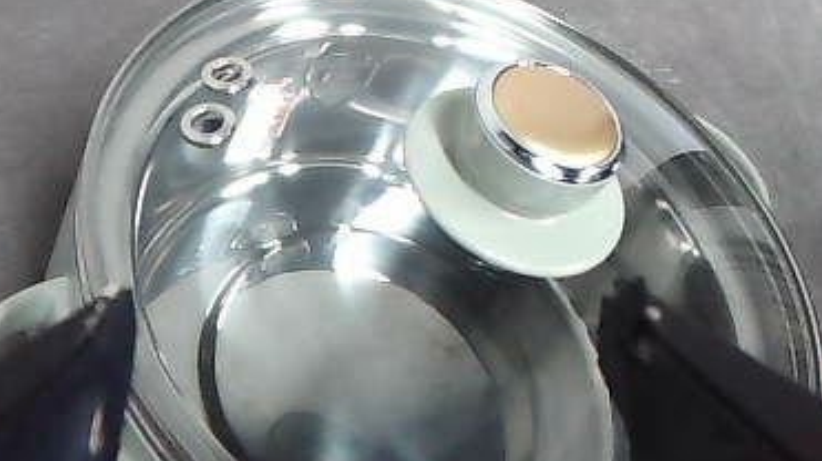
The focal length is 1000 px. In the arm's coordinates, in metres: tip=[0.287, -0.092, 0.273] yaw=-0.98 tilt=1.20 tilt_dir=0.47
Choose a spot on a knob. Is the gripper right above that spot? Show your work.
Knob: at (526, 162)
Going straight down, the gripper lands: below the picture
Offset right in the picture ≈ 0.062 m
Offset up in the picture ≈ 0.109 m
Picture right, in the arm's axes = (cos(yaw), sin(yaw)) = (cos(-0.98), sin(-0.98)) = (0.557, -0.830)
Picture up, in the arm's axes = (-sin(yaw), cos(yaw)) = (0.830, 0.557)
Move = offset right × picture right + offset up × picture up = 0.062 × (0.557, -0.830) + 0.109 × (0.830, 0.557) = (0.125, 0.009) m
New position = tip + move = (0.287, -0.092) + (0.125, 0.009) = (0.412, -0.083) m
Distance to move = √(0.125² + 0.009²) = 0.125 m
Lined up (within 0.02 m)? 0.125 ≥ 0.02, so no
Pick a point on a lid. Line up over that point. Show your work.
Lid: at (444, 291)
Going straight down, the gripper lands: below the picture
Offset right in the picture ≈ 0.100 m
Offset up in the picture ≈ 0.191 m
Picture right, in the arm's axes = (cos(yaw), sin(yaw)) = (cos(-0.98), sin(-0.98)) = (0.557, -0.830)
Picture up, in the arm's axes = (-sin(yaw), cos(yaw)) = (0.830, 0.557)
Move = offset right × picture right + offset up × picture up = 0.100 × (0.557, -0.830) + 0.191 × (0.830, 0.557) = (0.214, 0.023) m
New position = tip + move = (0.287, -0.092) + (0.214, 0.023) = (0.501, -0.069) m
Distance to move = √(0.214² + 0.023²) = 0.215 m
Lined up before the move (within 0.02 m)? 0.215 ≥ 0.02, so no
